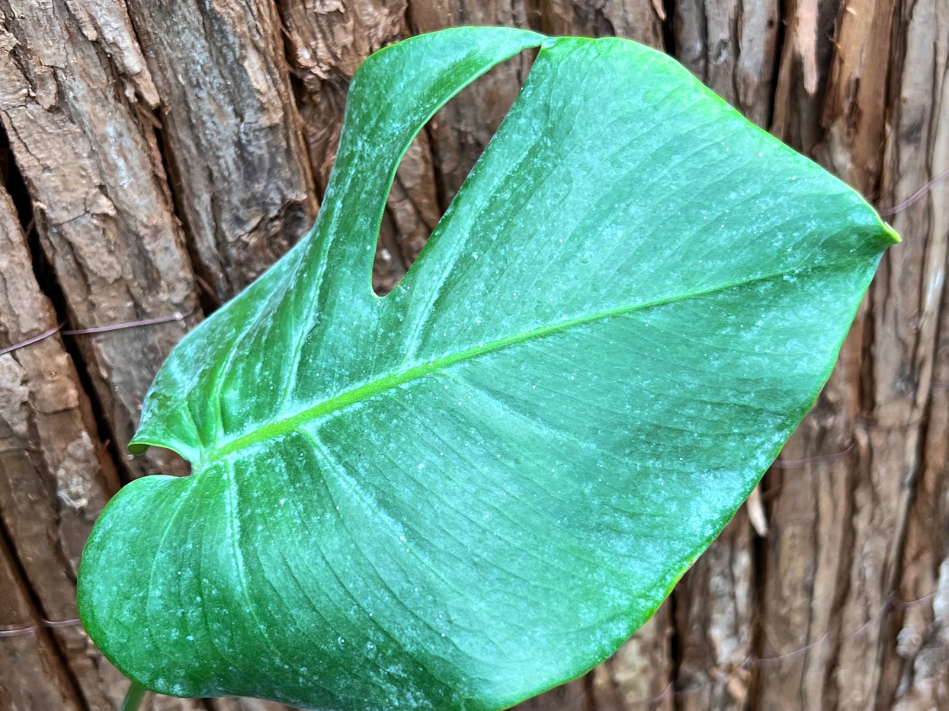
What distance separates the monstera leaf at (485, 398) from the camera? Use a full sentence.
From the lens, the monstera leaf at (485, 398) is about 37.3 cm away.

